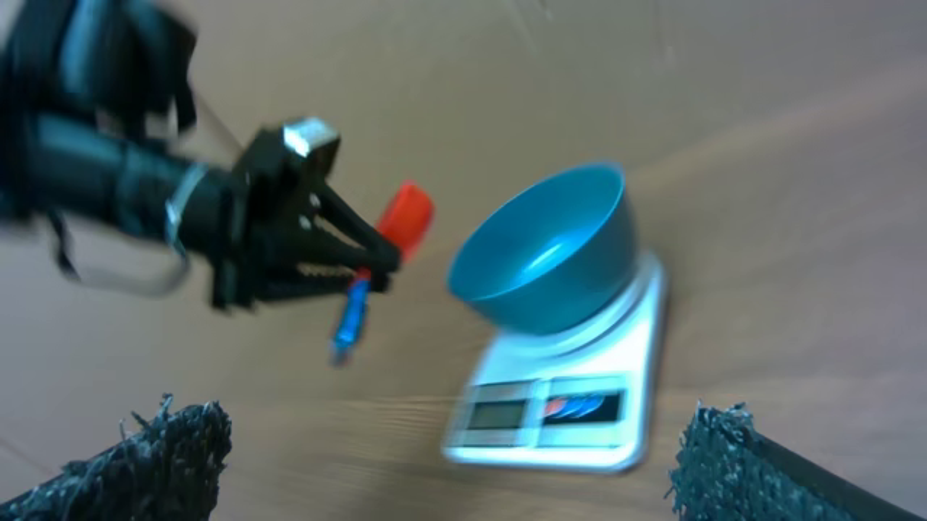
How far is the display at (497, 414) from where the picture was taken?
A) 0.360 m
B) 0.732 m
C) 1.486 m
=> A
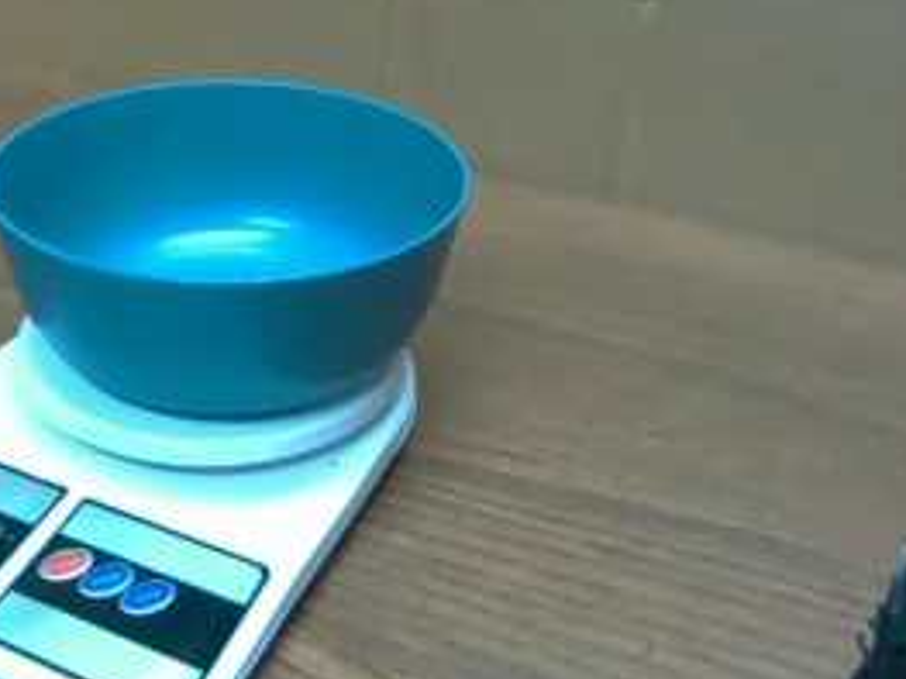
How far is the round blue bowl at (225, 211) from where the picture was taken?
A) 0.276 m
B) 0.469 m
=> B
